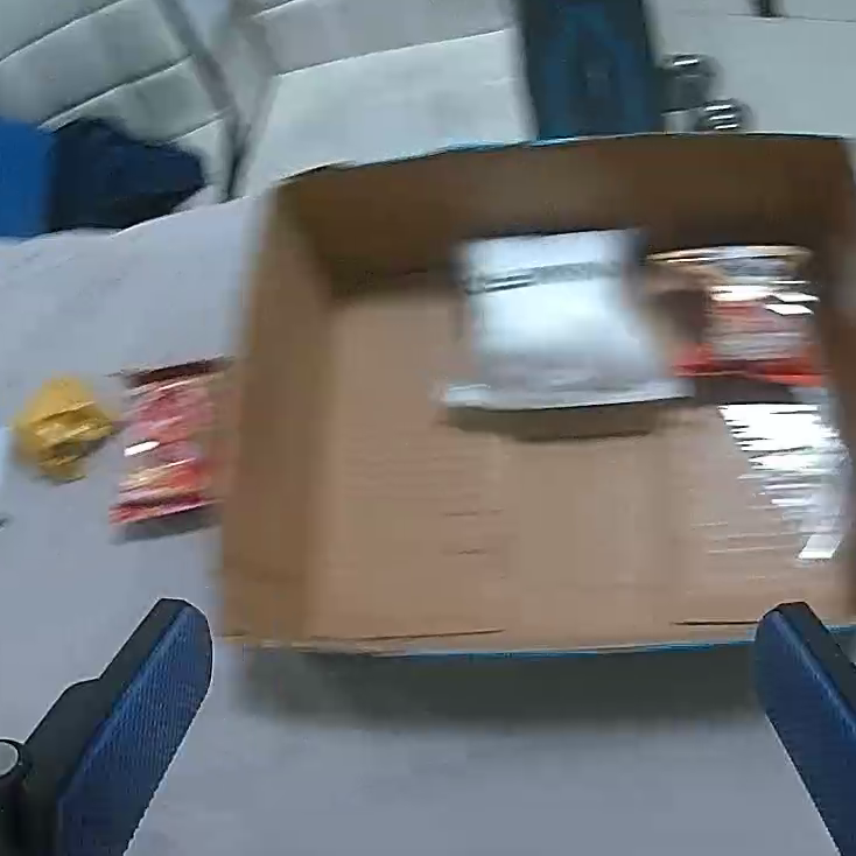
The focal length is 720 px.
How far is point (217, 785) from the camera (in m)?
0.375
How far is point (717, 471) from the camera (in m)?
0.404
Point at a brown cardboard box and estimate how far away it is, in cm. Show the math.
Position in the image: (384, 525)
Edge pixels: (559, 142), (593, 647)
Size in the image = sqrt((593 - 559)**2 + (647 - 142)**2) = 506 px
Real size ~ 27.9 cm
Depth = focal length * real size / size in the image = 720 * 27.9 / 506 = 39.7 cm
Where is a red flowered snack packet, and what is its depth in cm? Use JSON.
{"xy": [170, 404], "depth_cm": 45.8}
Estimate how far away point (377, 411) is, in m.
0.451
